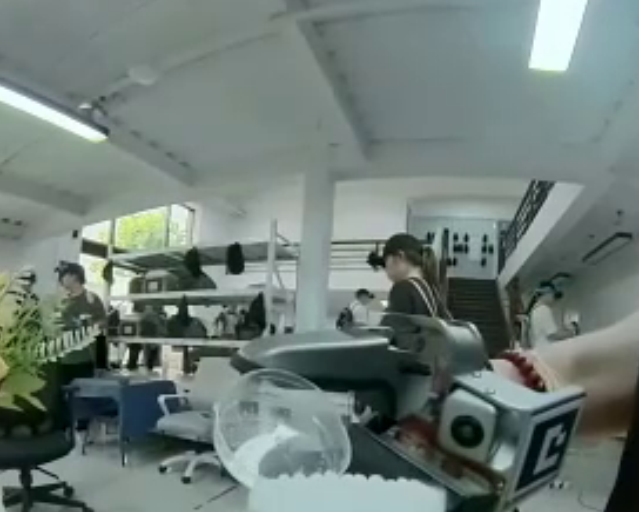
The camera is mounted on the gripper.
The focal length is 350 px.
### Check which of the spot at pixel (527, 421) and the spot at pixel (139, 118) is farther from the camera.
the spot at pixel (139, 118)

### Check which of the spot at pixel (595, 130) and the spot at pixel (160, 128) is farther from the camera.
the spot at pixel (160, 128)

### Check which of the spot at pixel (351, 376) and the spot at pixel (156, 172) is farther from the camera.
the spot at pixel (156, 172)

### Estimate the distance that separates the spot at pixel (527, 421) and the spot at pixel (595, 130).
337 cm

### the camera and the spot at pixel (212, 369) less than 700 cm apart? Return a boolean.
true

